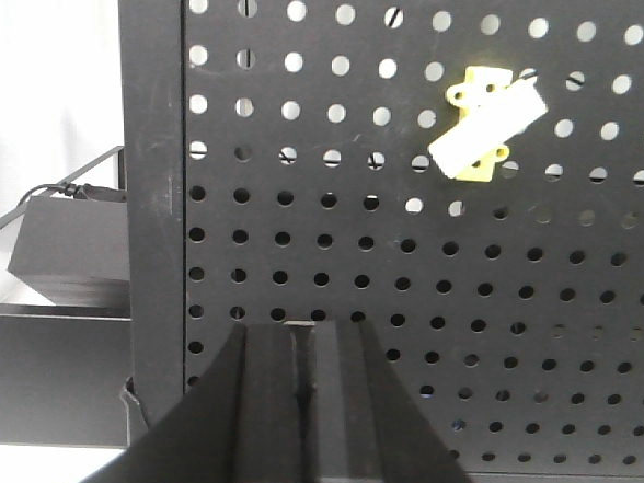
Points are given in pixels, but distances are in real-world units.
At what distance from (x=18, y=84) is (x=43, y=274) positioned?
2.374 feet

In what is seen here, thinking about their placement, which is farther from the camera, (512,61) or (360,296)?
(360,296)

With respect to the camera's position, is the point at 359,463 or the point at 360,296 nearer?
the point at 359,463

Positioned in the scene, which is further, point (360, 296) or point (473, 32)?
point (360, 296)

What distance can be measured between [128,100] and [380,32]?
0.084m

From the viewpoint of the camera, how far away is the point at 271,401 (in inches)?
3.43

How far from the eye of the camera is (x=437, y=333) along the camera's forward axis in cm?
20.7

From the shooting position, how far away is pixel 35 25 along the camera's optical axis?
78.1cm

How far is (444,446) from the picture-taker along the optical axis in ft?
0.248

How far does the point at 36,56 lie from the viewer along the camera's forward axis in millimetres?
795

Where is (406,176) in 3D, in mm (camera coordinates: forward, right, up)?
(185, 29, 22)

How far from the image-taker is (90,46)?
80.0cm

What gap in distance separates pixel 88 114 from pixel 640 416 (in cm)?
82.6

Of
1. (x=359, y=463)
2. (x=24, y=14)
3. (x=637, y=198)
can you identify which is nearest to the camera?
(x=359, y=463)

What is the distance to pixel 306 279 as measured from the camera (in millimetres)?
198

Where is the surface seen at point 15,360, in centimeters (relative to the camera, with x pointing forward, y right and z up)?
(23.6, -13.4, -5.2)

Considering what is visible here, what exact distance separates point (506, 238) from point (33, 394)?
213 millimetres

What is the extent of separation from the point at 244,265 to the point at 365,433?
123 millimetres

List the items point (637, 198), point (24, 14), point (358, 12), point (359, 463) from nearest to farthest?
point (359, 463) < point (358, 12) < point (637, 198) < point (24, 14)

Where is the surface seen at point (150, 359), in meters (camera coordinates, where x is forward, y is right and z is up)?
(0.208, -0.066, -0.046)

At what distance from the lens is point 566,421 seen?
0.737 ft

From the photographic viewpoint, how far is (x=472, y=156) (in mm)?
174

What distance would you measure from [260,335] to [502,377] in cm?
14.1
